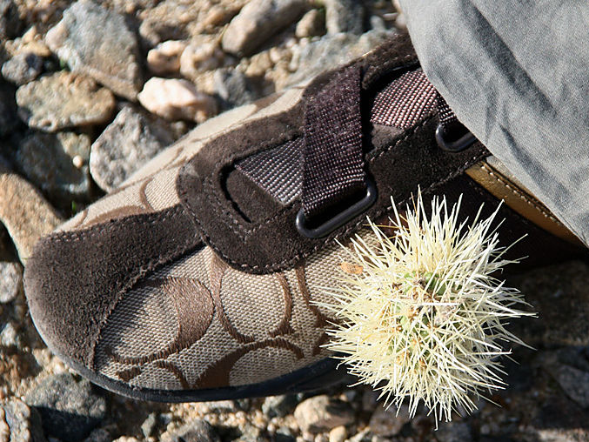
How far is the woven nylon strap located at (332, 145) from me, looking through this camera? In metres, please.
0.41
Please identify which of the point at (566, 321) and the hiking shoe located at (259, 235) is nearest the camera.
hiking shoe located at (259, 235)
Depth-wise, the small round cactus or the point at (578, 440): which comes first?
small round cactus
